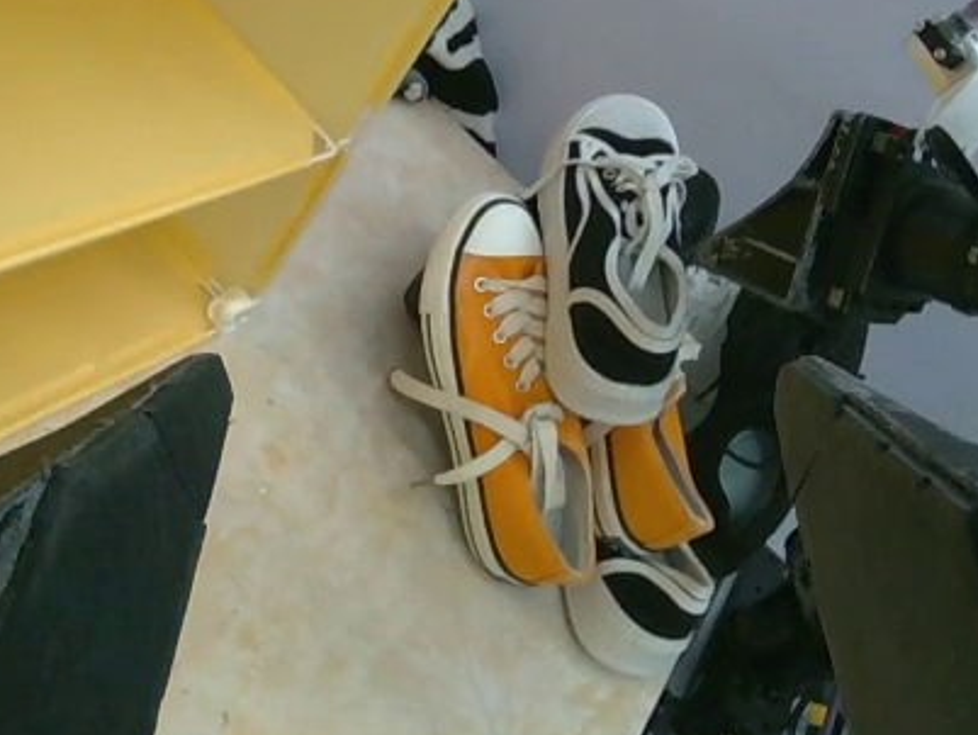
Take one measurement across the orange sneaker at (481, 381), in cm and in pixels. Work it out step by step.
Actual span ~ 22.6 cm
Edges: (447, 224), (526, 583)
Span in pixels = sqrt((526 - 447)**2 + (583 - 224)**2) = 368 px
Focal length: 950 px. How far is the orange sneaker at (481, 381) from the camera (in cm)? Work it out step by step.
Depth = focal length * actual span / span in pixels = 950 * 22.6 / 368 = 58.3 cm
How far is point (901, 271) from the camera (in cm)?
45.8
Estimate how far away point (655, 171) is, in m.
0.596
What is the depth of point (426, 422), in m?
0.653
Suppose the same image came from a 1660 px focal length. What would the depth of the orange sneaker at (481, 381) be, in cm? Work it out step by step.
Depth = focal length * actual span / span in pixels = 1660 * 22.6 / 368 = 101.9 cm
